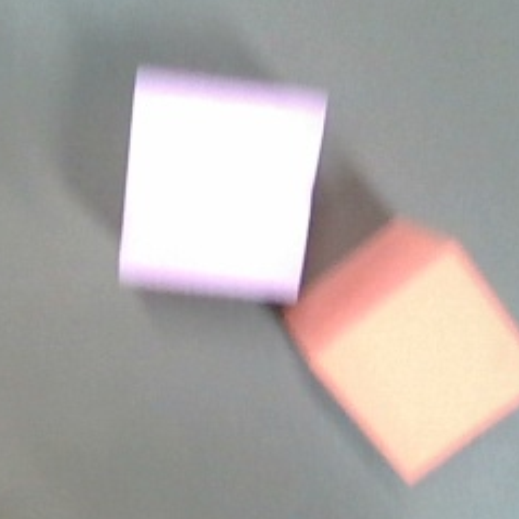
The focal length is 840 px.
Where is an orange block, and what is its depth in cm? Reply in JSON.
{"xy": [402, 328], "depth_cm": 27.9}
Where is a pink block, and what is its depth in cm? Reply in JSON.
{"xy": [224, 148], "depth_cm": 26.3}
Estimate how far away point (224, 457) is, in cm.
35.9
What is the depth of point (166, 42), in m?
0.309
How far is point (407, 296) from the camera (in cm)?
27.6
